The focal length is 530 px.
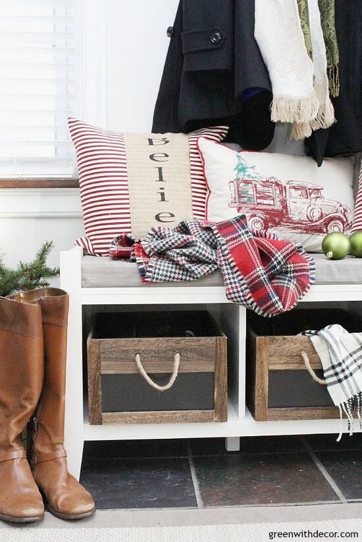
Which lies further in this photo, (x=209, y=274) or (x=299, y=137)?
(x=299, y=137)

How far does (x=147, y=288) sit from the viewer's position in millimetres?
1229

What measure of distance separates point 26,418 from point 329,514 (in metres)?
0.65

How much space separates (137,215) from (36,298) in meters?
0.42

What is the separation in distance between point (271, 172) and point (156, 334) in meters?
0.59

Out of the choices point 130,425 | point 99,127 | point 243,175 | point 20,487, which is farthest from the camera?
point 99,127

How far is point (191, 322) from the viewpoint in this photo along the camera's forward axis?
5.39 ft

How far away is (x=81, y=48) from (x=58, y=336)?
1.15m

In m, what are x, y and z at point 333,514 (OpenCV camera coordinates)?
(0.31, 0.49, 1.07)

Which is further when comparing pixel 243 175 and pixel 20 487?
pixel 243 175

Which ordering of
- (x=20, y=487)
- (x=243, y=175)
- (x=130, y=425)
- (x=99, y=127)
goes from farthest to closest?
(x=99, y=127) > (x=243, y=175) > (x=130, y=425) > (x=20, y=487)

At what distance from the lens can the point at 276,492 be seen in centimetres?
120

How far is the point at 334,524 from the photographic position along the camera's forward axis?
1.04 m

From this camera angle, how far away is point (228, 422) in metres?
1.28

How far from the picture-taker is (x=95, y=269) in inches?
47.9

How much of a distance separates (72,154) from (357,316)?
1136mm

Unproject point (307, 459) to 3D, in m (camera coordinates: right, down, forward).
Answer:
(0.33, 0.49, 1.36)

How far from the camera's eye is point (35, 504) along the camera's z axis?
1.04 meters

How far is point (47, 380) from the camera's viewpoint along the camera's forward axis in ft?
3.76

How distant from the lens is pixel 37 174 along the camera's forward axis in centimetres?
195

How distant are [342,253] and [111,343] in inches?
24.3

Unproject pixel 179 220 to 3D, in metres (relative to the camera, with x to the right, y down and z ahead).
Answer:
(0.00, -0.14, 1.51)

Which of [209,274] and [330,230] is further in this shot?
[330,230]
